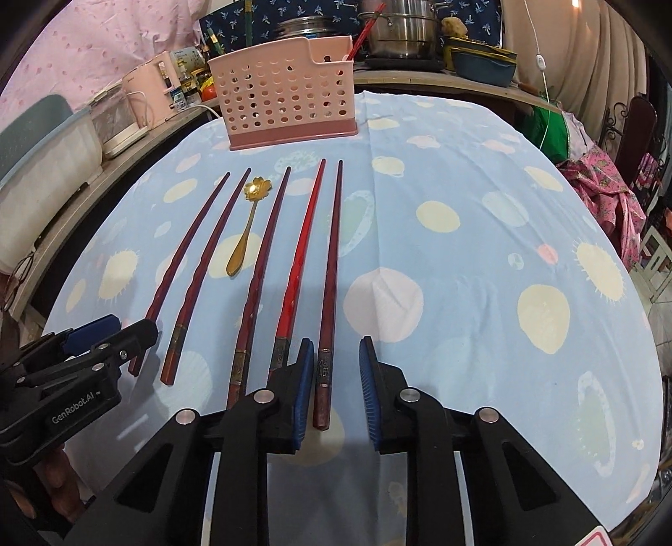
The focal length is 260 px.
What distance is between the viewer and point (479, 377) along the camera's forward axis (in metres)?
0.112

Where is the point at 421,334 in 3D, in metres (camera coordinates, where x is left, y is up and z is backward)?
(-0.045, -0.028, -0.131)

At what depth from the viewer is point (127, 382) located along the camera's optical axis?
12.6 centimetres

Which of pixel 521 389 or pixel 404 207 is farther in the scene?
pixel 404 207

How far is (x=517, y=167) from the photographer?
22.9 cm

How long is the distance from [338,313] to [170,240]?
185 millimetres

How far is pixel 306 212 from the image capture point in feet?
0.670

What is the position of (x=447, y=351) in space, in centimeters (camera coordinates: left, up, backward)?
(-5.7, -3.6, -12.3)

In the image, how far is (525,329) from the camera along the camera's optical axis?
0.122 meters

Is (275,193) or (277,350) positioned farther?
(275,193)

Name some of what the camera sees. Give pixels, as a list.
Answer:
- red stick [365,30]

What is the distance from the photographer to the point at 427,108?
0.375 meters

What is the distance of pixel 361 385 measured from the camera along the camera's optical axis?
0.390 ft

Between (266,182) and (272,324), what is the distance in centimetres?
15.1

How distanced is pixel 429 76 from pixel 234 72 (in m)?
0.616

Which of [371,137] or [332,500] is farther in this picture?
[371,137]

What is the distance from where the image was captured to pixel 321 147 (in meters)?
0.283

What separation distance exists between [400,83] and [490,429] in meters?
0.765
